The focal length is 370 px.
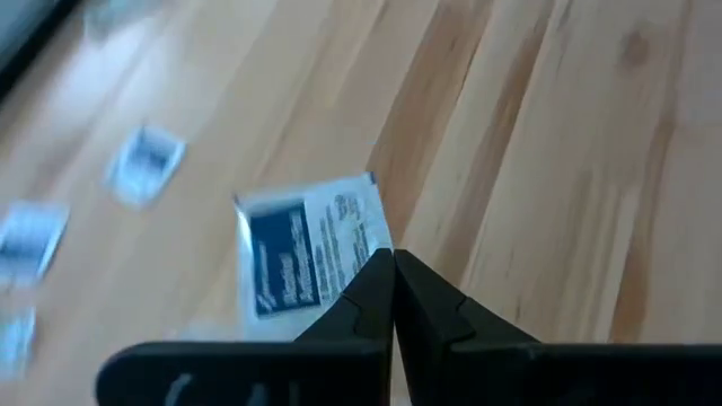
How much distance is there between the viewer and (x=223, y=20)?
0.323 meters

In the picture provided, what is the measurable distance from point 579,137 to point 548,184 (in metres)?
0.043

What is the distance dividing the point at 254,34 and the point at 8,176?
23.2cm

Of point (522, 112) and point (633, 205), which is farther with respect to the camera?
point (522, 112)

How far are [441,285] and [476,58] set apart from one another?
0.830ft

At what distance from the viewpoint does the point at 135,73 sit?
0.314 m

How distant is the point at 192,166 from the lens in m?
0.279

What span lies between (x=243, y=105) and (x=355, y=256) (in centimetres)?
21.8

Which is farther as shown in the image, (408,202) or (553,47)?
(553,47)

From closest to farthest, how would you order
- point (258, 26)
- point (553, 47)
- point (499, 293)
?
point (499, 293) → point (553, 47) → point (258, 26)

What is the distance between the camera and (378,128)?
0.273 m

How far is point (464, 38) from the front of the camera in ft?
0.952

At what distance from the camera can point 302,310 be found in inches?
4.55

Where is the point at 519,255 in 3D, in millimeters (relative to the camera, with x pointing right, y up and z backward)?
(100, -31, -233)

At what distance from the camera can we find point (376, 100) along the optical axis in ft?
0.920

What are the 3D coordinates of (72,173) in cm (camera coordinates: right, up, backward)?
(-23.3, 2.7, -28.9)

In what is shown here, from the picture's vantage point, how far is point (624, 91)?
262mm

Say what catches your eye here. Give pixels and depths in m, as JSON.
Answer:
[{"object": "dark blue panel", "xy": [306, 254], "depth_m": 0.123}]
